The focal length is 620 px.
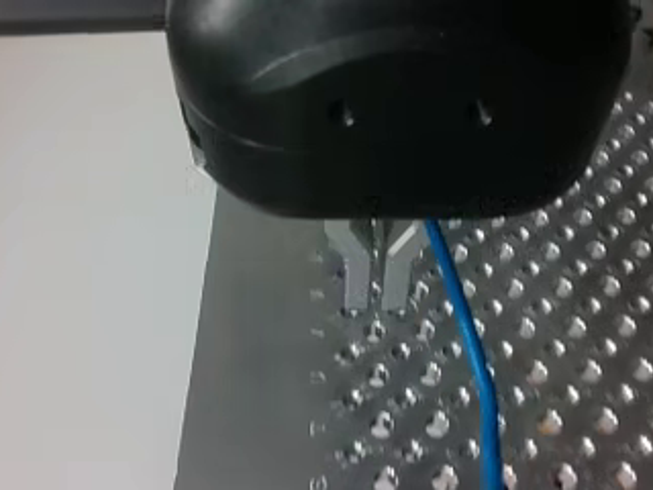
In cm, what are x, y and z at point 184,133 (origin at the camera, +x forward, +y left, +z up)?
(34.9, 7.9, 6.2)

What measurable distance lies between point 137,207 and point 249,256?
7.2 cm

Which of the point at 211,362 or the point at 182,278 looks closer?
the point at 211,362

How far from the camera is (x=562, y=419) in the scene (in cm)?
22.2

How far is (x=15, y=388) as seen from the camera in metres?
0.245

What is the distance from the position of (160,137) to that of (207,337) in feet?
0.467

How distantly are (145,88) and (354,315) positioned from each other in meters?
0.210

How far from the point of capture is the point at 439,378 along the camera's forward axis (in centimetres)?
23.4

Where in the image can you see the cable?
(476,358)

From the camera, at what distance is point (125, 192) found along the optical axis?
31.9 centimetres

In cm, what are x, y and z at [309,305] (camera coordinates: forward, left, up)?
(25.9, 0.7, -2.5)

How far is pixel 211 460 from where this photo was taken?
0.708ft

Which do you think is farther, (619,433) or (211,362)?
(211,362)

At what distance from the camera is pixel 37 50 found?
16.30 inches

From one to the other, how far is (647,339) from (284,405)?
0.145 m

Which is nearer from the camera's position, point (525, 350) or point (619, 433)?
point (619, 433)

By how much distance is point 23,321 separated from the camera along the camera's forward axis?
0.877 ft

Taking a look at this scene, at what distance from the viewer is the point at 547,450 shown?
0.214 metres
